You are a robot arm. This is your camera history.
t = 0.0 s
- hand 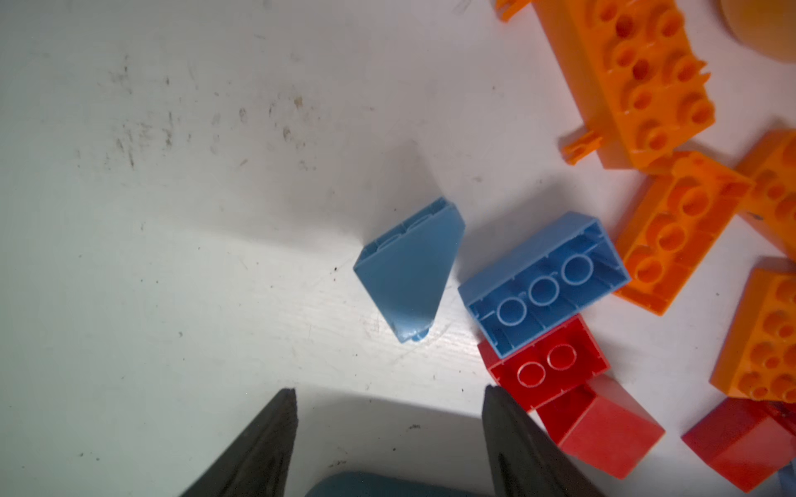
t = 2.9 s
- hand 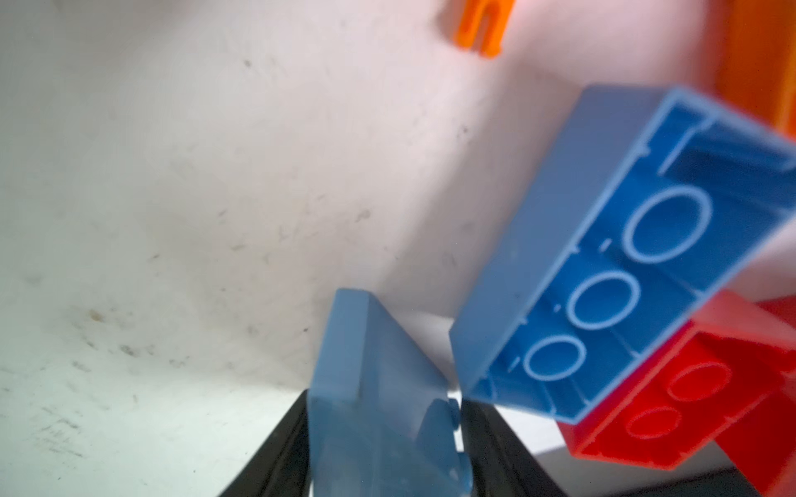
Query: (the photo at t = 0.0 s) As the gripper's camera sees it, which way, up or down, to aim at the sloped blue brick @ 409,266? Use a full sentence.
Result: Seen from the hand camera, aiming at the sloped blue brick @ 409,266 calls for a shift up.
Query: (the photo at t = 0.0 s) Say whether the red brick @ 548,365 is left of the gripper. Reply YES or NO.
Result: NO
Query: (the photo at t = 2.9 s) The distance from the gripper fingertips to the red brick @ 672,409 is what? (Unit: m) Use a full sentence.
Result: Measured at the fingertips, my distance to the red brick @ 672,409 is 0.076 meters.
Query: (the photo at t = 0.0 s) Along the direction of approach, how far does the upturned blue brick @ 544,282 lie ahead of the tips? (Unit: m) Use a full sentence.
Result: Along the gripper's pointing direction, the upturned blue brick @ 544,282 lies ahead of the fingertips by 0.044 meters.
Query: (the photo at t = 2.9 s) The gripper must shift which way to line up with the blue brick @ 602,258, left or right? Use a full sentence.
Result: With the gripper as reference, the blue brick @ 602,258 sits to the right.
